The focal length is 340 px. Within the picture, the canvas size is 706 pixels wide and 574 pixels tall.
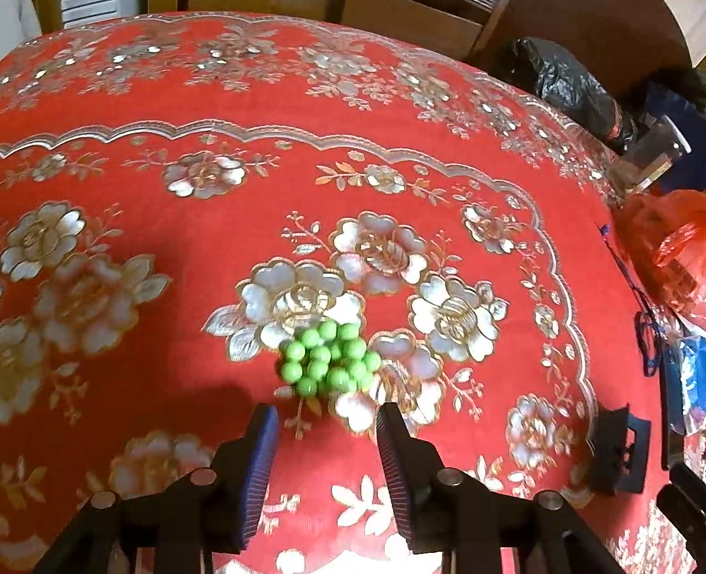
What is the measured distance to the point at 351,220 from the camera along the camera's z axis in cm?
20.1

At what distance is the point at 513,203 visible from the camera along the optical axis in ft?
0.90

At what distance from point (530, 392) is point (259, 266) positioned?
0.589ft

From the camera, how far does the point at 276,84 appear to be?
250mm

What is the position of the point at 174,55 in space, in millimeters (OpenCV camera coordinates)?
(-163, -230, 241)

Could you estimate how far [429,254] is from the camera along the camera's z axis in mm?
210

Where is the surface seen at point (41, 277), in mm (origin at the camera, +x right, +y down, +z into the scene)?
(-163, -11, 125)

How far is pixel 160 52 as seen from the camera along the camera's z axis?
24.0 centimetres

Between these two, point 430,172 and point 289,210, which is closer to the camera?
point 289,210

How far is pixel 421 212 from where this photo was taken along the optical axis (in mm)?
225

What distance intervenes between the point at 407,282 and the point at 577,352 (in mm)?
157

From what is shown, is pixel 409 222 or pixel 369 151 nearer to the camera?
pixel 409 222

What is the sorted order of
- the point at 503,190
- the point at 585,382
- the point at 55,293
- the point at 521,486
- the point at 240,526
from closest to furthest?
the point at 240,526 < the point at 55,293 < the point at 521,486 < the point at 585,382 < the point at 503,190

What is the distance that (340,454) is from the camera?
0.14 metres

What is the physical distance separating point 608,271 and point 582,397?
0.580 feet

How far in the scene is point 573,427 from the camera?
0.19m

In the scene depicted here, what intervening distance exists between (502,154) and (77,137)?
37.7cm

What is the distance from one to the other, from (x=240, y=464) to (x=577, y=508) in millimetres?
234

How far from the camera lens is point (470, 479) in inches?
2.86

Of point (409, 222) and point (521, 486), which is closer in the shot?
point (521, 486)

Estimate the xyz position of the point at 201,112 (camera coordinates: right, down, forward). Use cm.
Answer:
(-10.7, -13.1, 21.0)

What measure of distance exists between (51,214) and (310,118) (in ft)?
0.63

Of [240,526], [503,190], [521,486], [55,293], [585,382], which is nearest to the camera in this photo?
[240,526]
